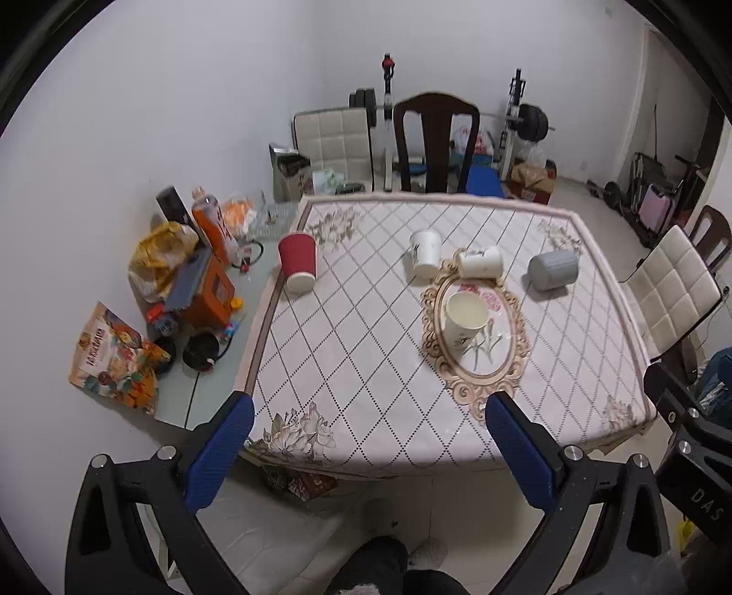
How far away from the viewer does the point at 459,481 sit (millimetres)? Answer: approx. 942mm
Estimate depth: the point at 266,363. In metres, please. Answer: approx. 0.519m
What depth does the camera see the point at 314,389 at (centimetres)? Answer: approx. 48.3cm
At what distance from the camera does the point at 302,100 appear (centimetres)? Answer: approx. 135.2cm
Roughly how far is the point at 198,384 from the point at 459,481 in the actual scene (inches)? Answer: approx. 39.7in
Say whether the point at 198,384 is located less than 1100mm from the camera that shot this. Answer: yes
